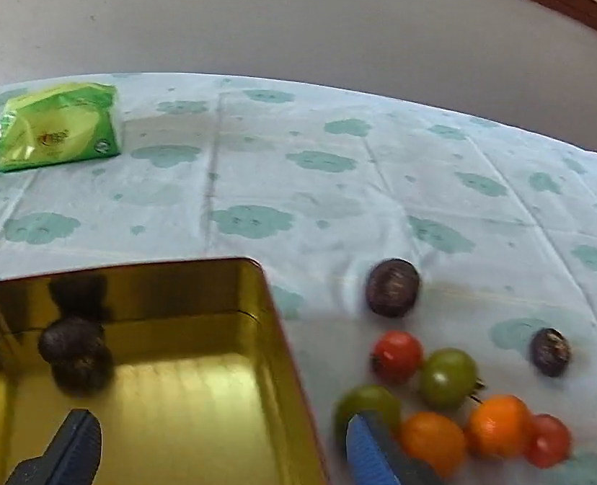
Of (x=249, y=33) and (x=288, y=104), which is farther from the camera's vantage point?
(x=249, y=33)

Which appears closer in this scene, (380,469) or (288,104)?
(380,469)

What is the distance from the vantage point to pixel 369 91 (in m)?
0.88

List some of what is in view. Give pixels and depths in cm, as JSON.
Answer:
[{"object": "dark wrinkled fruit", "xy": [73, 342], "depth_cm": 21.4}, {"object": "green tissue pack", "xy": [56, 137], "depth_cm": 38.7}]

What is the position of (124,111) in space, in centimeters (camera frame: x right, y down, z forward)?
(-21.1, -17.1, 51.1)

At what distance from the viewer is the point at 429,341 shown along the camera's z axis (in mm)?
288

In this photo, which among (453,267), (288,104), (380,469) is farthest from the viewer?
(288,104)

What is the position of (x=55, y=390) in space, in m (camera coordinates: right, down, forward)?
(-0.138, 0.083, 0.215)

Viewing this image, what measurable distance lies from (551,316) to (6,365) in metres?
0.41

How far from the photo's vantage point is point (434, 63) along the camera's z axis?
84.2 centimetres

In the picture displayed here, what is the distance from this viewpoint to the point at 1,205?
341mm

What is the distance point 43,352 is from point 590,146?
1.19 m

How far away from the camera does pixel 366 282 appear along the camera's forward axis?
1.000 ft

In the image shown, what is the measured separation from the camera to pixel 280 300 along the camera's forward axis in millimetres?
297

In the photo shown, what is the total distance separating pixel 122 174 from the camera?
39.6cm

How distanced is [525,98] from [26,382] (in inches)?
40.65

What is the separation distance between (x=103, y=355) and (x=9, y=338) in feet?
0.21

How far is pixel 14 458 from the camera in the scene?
7.00 inches
